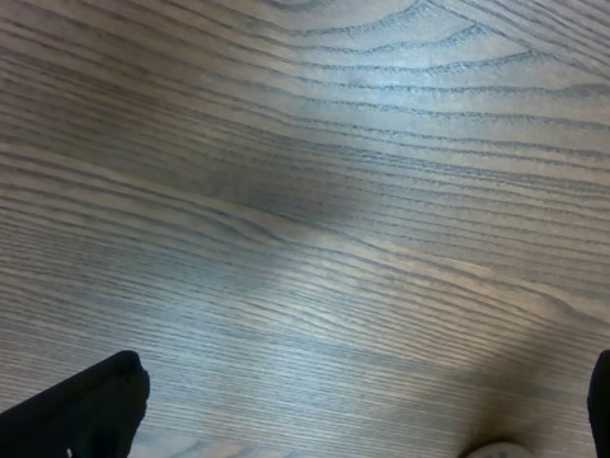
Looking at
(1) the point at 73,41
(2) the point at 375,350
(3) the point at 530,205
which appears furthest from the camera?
(2) the point at 375,350

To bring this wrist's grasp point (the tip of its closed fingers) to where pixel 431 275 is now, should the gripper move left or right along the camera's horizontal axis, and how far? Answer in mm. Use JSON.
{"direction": "right", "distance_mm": 67}

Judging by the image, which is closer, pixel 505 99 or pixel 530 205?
pixel 505 99

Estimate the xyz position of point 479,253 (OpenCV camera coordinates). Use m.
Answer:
(0.105, 0.015, 0.237)

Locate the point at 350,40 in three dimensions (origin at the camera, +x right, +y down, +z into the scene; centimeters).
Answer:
(2.2, -9.0, 19.5)

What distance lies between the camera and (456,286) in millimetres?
244

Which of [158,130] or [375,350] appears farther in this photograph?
[375,350]

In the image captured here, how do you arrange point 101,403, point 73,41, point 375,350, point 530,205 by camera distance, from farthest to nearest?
point 375,350 → point 530,205 → point 73,41 → point 101,403

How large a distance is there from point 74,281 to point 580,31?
295 mm

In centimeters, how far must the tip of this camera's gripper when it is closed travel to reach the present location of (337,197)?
13.7

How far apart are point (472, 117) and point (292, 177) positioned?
99mm

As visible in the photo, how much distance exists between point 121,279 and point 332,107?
145 mm

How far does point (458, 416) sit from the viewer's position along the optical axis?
0.281 meters

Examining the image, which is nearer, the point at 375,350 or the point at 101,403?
the point at 101,403

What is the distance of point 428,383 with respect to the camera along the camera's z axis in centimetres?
26.9

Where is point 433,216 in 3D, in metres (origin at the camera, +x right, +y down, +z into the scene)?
(0.073, -0.007, 0.228)

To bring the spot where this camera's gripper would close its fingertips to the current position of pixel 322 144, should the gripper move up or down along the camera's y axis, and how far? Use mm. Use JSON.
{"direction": "up", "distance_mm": 77}

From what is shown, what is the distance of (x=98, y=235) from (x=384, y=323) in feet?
0.547

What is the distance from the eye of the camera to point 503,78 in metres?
0.203

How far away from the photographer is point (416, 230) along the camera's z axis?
0.755ft

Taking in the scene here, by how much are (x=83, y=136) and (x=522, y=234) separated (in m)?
0.241

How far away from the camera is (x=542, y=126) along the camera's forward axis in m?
0.212

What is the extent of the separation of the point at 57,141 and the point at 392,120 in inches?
6.37

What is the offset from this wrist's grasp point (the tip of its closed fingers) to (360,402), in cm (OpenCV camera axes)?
(2.8, 8.2, 17.7)

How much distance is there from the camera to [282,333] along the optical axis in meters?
0.250

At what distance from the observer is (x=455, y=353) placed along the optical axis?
0.858 feet

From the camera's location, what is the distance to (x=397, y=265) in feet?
0.778
